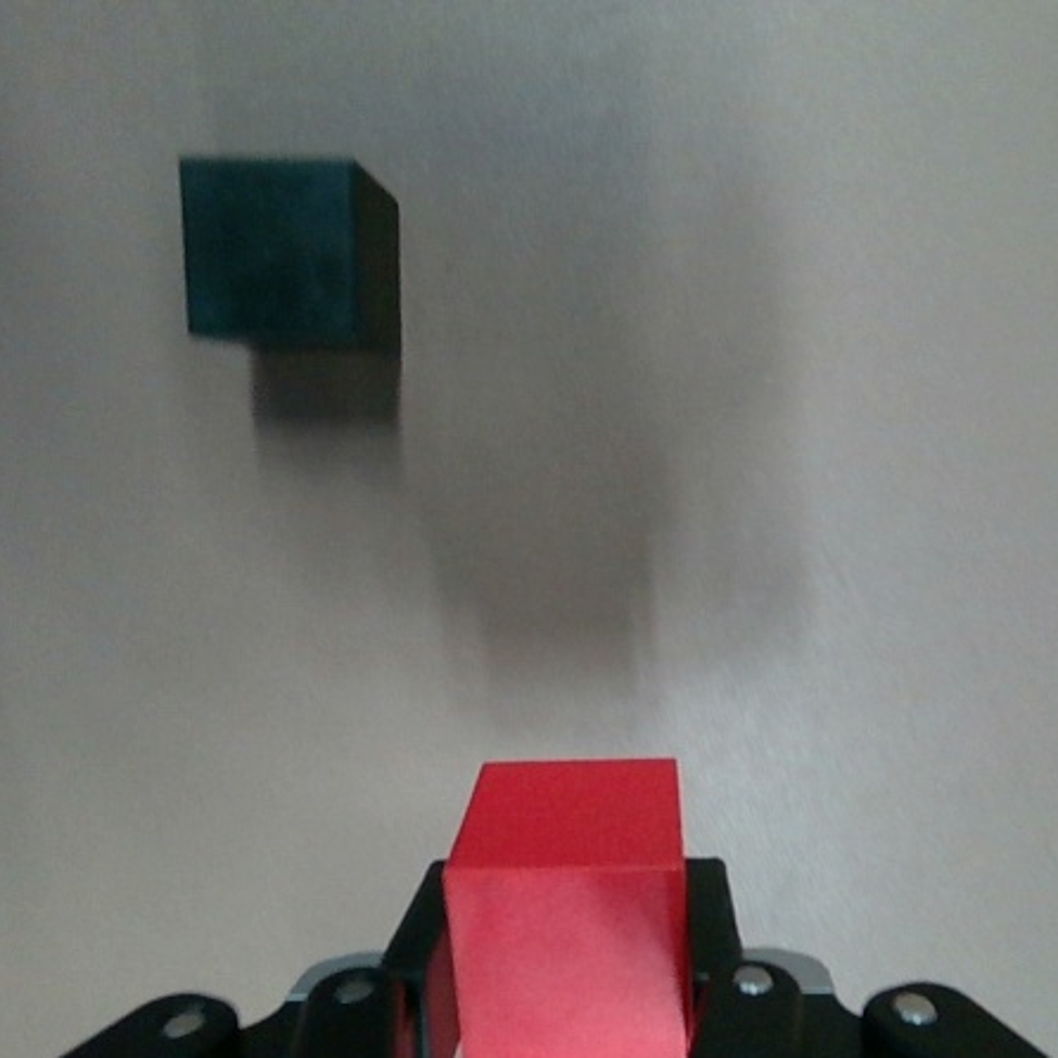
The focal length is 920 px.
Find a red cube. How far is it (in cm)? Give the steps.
Pixel: (565, 867)
Endpoints: (450, 917), (685, 910)
Apparent size = √((685 − 450)² + (917 − 910)²) = 235 px
Real size ≈ 3.2 cm
Depth = focal length × real size ÷ apparent size = 920 × 3.2 ÷ 235 = 12.5 cm
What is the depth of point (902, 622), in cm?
22.2
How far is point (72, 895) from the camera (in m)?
0.235
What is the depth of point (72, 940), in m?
0.237
